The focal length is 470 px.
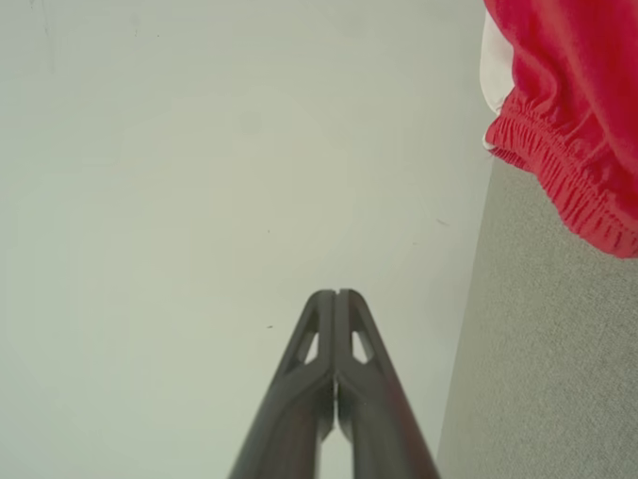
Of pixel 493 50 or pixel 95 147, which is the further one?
pixel 95 147

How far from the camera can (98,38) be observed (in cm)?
56.5

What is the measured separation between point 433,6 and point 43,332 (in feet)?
2.367

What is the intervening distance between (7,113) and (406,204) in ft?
1.709

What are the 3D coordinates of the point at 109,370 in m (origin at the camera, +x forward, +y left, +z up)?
(0.749, 0.331, -0.208)

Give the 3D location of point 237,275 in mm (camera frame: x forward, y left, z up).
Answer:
(668, 115, -52)

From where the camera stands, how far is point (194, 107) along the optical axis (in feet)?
1.922

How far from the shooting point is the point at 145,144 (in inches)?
23.98

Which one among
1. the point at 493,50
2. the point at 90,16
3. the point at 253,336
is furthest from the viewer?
the point at 253,336

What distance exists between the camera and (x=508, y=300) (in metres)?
0.354

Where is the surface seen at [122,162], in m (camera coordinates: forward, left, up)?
(0.621, 0.253, 0.099)

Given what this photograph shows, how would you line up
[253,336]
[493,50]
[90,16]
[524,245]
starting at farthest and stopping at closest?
[253,336]
[90,16]
[524,245]
[493,50]

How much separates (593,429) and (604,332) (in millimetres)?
50

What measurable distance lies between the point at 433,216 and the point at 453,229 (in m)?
0.034

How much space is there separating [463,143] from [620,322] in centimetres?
39.2

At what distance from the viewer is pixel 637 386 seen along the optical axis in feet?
0.632

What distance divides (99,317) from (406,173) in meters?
0.500

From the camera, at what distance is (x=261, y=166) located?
0.605 meters

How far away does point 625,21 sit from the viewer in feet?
0.448

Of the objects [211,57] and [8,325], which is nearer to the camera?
[211,57]

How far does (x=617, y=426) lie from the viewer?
0.203 m

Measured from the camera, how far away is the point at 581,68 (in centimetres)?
14.4

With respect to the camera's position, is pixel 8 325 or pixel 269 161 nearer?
pixel 269 161
